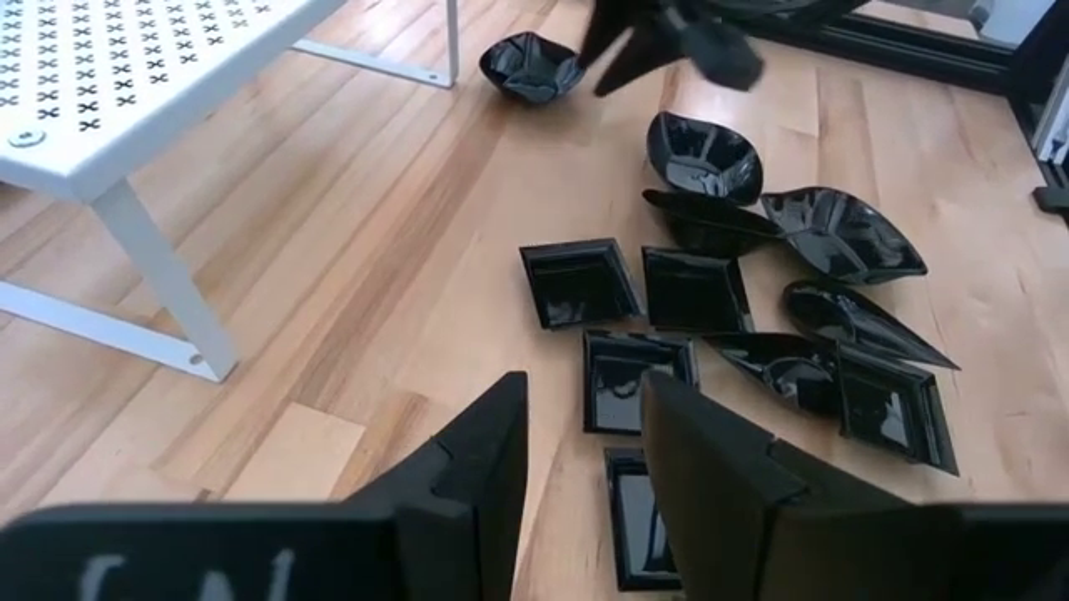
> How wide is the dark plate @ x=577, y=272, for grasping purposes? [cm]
5.9 cm.
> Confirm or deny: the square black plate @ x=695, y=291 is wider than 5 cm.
Yes.
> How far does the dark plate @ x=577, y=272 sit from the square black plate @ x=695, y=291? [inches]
2.9 in.
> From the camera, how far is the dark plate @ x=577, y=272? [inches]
13.0 in.
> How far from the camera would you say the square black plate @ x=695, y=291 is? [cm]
32.8 cm.
